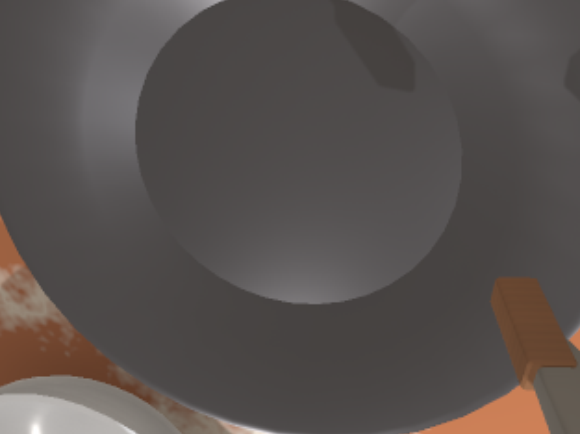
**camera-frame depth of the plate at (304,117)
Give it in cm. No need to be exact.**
14cm

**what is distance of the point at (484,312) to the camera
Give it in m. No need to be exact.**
0.15m

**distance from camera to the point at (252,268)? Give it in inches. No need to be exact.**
7in

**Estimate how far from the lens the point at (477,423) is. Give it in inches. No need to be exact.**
7in

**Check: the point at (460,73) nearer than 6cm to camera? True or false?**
false

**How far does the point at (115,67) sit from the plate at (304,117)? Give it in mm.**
52mm

